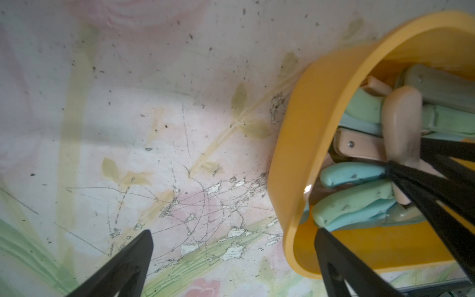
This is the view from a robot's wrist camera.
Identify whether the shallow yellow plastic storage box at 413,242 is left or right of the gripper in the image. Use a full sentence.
Relative to the gripper, the shallow yellow plastic storage box at 413,242 is on the right.
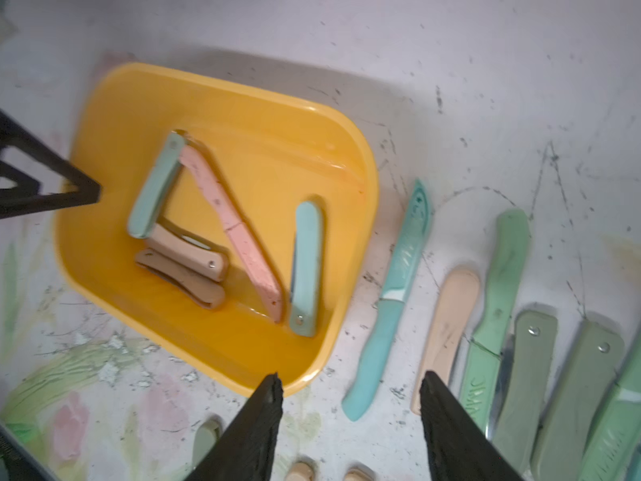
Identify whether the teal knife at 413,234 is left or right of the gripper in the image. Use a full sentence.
Relative to the gripper, the teal knife at 413,234 is on the right.
